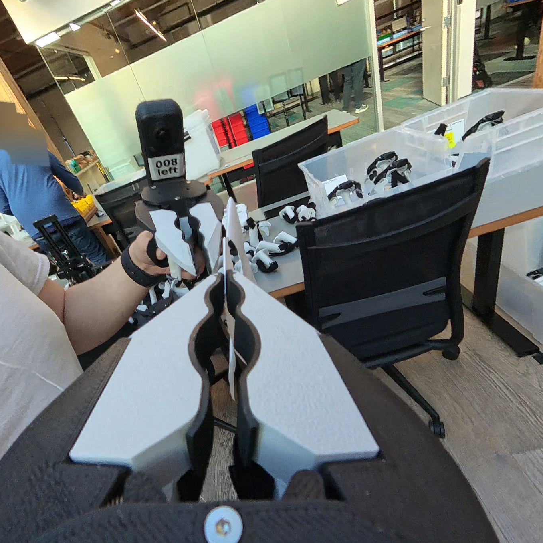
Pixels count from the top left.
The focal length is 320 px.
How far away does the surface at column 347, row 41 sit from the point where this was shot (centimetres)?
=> That's 439.8 centimeters.
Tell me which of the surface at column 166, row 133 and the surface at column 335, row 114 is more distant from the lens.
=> It's the surface at column 335, row 114.
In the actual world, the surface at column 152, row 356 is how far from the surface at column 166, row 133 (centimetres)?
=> Around 30.0 centimeters, point to point.
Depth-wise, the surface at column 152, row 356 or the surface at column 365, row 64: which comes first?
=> The surface at column 152, row 356 sits closer.
